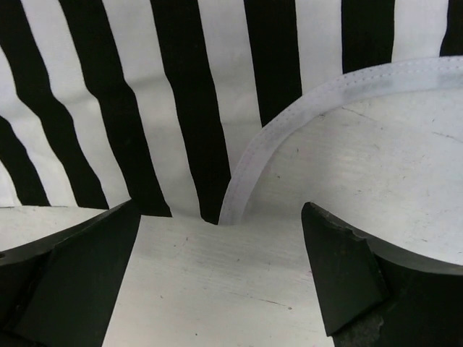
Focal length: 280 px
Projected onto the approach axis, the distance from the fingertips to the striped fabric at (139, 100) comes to 36 mm.
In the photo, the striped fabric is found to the left of the gripper.
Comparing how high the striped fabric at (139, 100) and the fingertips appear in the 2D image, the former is higher.
